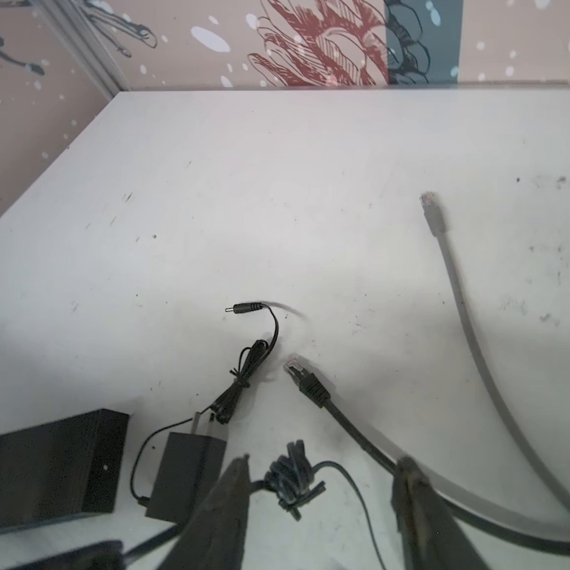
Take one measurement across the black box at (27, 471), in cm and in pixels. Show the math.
True size: about 7.4 cm
Edges: (20, 430), (37, 525)
Size in pixels = sqrt((37 - 20)^2 + (525 - 430)^2) = 97 px
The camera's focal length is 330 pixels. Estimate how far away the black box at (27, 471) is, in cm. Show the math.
Distance = focal length * true size / size in pixels = 330 * 7.4 / 97 = 25.2 cm
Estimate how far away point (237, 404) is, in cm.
26.0
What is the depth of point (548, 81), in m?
0.370
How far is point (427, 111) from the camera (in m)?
0.369
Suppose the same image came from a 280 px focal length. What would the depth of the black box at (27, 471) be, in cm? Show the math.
Distance = focal length * true size / size in pixels = 280 * 7.4 / 97 = 21.4 cm
